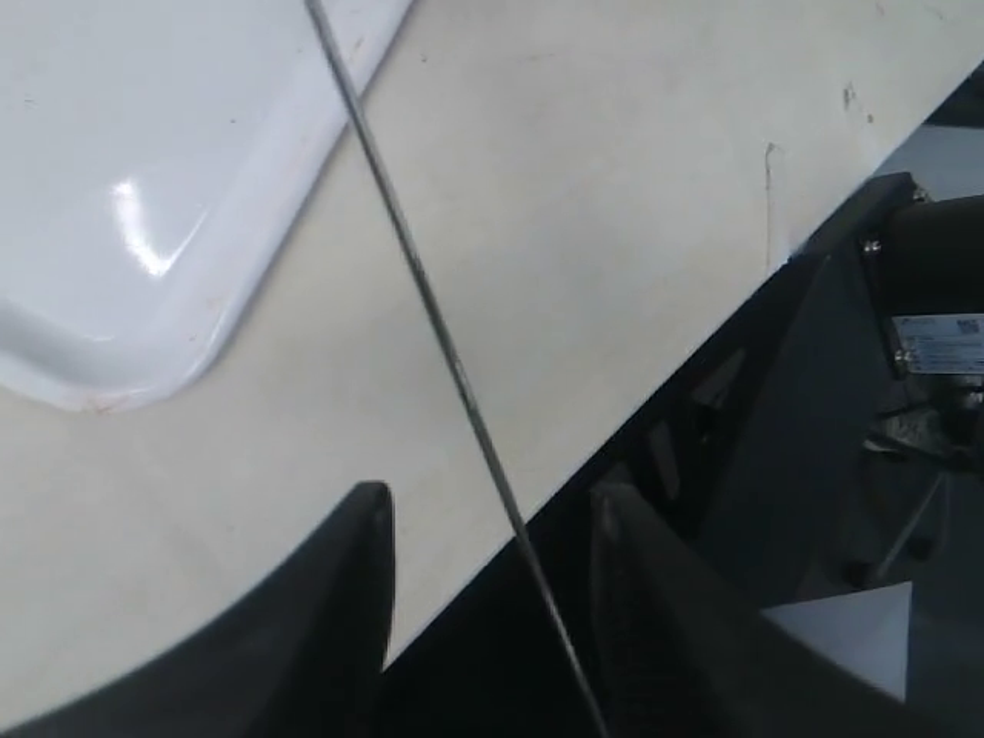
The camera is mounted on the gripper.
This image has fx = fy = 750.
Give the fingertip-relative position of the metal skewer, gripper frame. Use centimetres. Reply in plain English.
Estimate: 5.5 centimetres to the left, 7.8 centimetres up and 16.1 centimetres forward.
